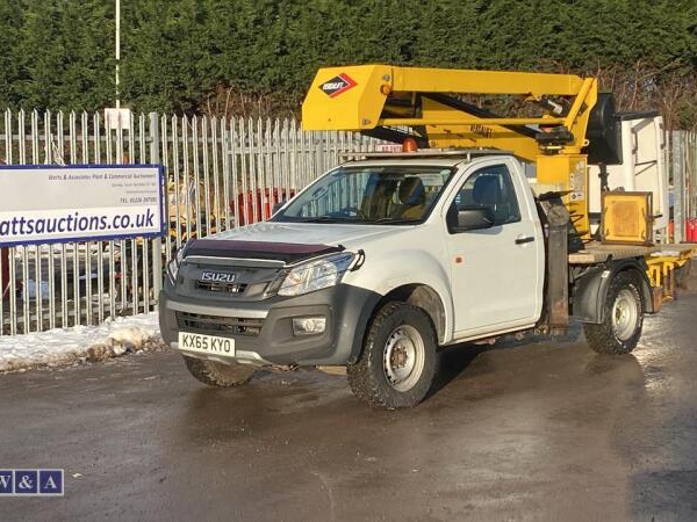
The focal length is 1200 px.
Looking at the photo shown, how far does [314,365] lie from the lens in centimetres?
851

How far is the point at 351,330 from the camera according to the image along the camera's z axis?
8315mm

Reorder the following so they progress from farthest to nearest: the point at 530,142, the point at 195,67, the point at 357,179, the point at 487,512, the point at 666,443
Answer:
1. the point at 195,67
2. the point at 530,142
3. the point at 357,179
4. the point at 666,443
5. the point at 487,512

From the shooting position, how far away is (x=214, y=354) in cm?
866

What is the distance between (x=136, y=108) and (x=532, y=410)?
25.7 m

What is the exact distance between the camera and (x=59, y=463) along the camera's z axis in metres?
7.50

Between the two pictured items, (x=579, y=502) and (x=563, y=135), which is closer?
(x=579, y=502)

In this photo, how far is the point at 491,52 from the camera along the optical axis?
34.1 m

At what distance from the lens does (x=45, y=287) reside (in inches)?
617

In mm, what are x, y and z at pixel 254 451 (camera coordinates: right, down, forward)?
(-595, 1217, 7673)

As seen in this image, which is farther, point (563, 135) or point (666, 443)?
point (563, 135)

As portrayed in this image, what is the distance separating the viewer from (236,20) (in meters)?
33.1

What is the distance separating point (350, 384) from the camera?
28.4 ft

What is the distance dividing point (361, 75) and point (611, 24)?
1056 inches

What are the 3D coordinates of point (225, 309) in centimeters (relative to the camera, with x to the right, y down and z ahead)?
(-87, 34, 855)

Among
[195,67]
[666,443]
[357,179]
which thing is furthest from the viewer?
[195,67]

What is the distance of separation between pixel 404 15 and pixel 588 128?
22.1 metres

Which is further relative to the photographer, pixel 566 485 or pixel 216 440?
pixel 216 440

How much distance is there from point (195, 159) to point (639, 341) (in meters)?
5.77

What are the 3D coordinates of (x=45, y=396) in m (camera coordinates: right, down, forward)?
(-2.44, 1.09, 9.79)

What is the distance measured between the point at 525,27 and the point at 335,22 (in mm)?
5687

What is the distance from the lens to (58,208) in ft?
41.5

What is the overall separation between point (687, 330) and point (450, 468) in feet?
20.6
